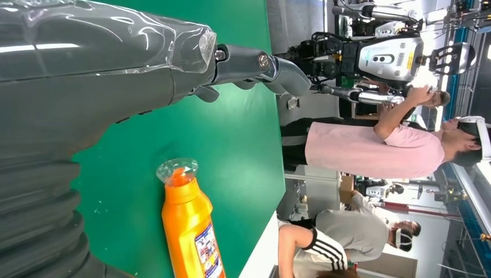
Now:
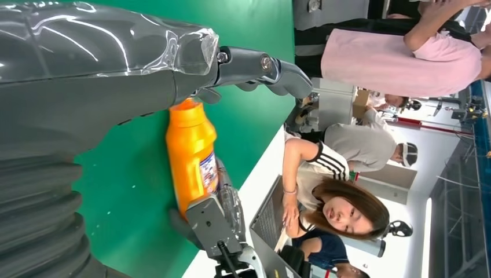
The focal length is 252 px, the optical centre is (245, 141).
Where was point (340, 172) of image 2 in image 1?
[338, 260]
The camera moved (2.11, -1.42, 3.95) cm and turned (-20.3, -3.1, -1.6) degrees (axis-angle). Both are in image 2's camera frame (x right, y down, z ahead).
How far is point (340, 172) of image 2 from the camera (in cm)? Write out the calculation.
Match in image 1: (338, 260)
Lens distortion: small
With the camera's turn undone = (338, 260) rotated by (20.3, 3.1, 1.6) degrees = (342, 167)
Shift in y = 167 - 172 = -5 px, too small to triangulate
Depth by eye ≈ 120.8 cm
